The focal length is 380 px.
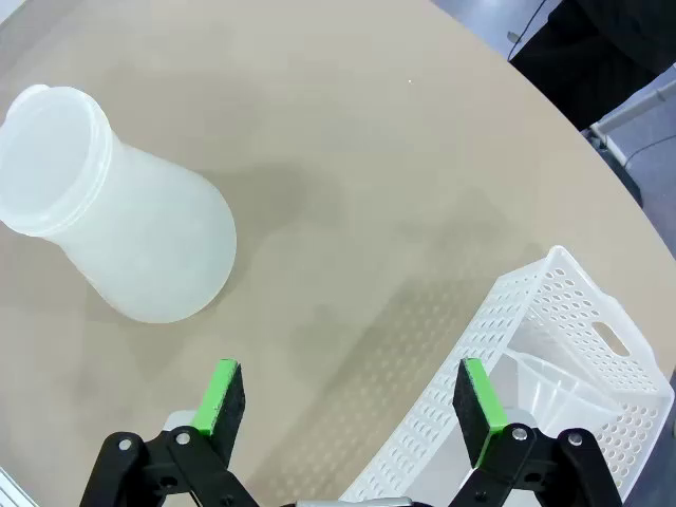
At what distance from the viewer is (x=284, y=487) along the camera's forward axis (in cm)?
24.0

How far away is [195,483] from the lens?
74 mm

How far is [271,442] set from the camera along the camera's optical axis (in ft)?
0.80

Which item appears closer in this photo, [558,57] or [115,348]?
[115,348]

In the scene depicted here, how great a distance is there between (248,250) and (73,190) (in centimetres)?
17.2

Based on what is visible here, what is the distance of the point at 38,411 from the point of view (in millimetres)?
212

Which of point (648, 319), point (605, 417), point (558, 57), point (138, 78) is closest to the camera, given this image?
point (138, 78)

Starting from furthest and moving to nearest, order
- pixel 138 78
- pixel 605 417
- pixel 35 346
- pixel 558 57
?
pixel 558 57
pixel 605 417
pixel 138 78
pixel 35 346

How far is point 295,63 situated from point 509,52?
1.52 metres

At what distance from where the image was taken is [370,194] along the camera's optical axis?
280 mm

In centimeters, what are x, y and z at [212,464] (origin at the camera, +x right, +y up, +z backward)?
(-3.1, -5.0, -8.1)

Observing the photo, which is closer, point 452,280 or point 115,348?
point 115,348

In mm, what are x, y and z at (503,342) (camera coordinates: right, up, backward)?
(96, -48, -207)

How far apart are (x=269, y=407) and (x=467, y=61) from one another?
13.50 inches

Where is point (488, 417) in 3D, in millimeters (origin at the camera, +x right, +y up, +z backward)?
(42, -45, -97)

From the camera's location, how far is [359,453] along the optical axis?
0.830 ft

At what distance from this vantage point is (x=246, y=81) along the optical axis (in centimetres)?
27.5

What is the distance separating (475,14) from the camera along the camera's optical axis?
4.503ft

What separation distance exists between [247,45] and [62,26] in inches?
7.98

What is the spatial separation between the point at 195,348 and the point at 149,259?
4.17 inches

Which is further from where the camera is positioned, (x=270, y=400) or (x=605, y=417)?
(x=605, y=417)

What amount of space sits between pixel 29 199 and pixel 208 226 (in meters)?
0.12

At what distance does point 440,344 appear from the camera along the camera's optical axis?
0.900 ft
